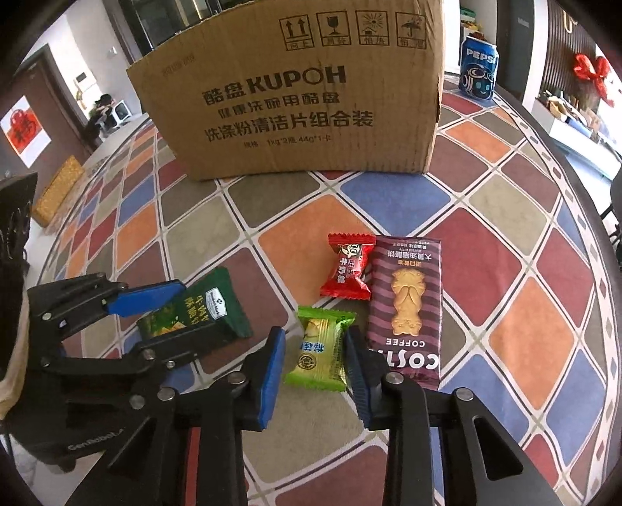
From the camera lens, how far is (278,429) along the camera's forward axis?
0.354ft

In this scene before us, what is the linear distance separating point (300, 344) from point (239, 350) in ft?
0.124

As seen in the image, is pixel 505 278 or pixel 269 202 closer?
pixel 505 278

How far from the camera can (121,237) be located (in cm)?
21.7

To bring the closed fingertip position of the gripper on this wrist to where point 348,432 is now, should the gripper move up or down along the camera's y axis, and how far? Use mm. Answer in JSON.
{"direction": "down", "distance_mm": 49}

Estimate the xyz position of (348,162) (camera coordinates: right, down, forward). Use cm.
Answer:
(2.8, -8.3, 17.6)

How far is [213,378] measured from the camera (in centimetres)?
12.7

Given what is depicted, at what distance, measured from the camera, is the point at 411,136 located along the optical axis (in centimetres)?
14.1

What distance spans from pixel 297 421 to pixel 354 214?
13.8 cm

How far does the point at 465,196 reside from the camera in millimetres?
159

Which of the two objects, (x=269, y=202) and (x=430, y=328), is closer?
(x=430, y=328)

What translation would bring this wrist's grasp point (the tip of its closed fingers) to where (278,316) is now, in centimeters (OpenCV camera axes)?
(-2.2, -0.8, 1.1)

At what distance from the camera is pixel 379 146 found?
0.511 ft

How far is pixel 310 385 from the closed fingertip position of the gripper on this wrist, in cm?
3.0

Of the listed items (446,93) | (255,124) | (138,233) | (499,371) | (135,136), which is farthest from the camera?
(135,136)

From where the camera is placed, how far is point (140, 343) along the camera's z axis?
0.090 m

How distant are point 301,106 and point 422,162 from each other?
98mm

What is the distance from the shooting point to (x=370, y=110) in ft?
0.426

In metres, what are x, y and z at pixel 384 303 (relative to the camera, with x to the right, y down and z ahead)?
(0.037, 0.019, 0.122)

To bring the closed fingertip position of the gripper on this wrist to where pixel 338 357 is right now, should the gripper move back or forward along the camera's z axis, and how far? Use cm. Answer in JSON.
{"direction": "back", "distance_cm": 1.8}

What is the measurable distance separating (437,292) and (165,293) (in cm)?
17.0

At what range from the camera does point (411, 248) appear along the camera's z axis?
133 millimetres

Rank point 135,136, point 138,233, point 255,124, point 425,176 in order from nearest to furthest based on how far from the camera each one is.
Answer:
1. point 255,124
2. point 425,176
3. point 138,233
4. point 135,136

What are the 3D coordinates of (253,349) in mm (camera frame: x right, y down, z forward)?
(-36, 48, 133)

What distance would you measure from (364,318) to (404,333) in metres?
0.025

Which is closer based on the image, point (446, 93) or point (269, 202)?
point (269, 202)

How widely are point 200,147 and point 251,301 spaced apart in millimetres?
145
